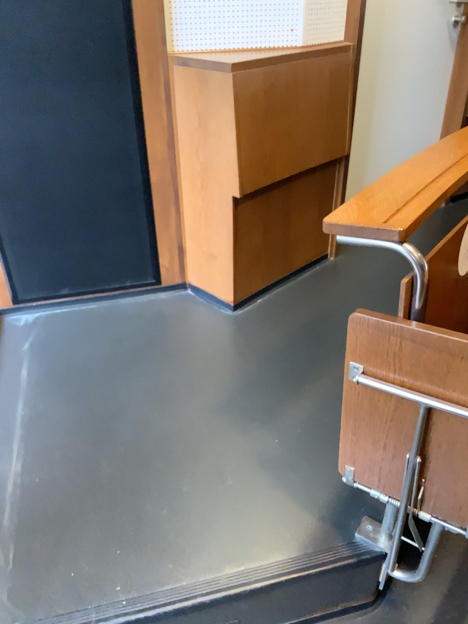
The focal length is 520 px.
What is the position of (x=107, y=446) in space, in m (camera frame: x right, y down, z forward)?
(-0.35, 0.40, 1.47)

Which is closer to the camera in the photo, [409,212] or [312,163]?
[409,212]

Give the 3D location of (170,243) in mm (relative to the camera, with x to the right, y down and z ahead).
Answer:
(-251, -247, 2100)

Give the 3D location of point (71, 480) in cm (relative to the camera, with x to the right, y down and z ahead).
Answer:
(-42, 46, 137)

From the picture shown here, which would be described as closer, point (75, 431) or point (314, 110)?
point (75, 431)

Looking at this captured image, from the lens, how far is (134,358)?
1.82m

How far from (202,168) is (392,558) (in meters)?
1.35

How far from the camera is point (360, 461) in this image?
1.06 m

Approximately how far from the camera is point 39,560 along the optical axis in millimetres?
1184

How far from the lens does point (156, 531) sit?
1235 mm

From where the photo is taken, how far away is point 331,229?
3.01 feet

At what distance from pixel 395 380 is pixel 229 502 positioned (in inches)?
23.5

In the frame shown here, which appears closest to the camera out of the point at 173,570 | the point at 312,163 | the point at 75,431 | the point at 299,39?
the point at 173,570

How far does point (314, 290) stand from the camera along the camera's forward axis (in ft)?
7.25

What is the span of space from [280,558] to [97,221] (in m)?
1.33

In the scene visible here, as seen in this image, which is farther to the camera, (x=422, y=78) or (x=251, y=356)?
(x=422, y=78)

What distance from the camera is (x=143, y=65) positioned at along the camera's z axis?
1728 millimetres

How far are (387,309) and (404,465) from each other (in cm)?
113

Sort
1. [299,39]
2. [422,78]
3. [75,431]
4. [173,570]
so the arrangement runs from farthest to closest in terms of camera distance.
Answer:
[422,78] > [299,39] > [75,431] > [173,570]

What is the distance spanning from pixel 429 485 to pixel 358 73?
5.91 feet

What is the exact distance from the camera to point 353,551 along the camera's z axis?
1.20m

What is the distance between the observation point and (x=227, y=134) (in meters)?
1.72

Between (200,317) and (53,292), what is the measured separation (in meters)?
0.59
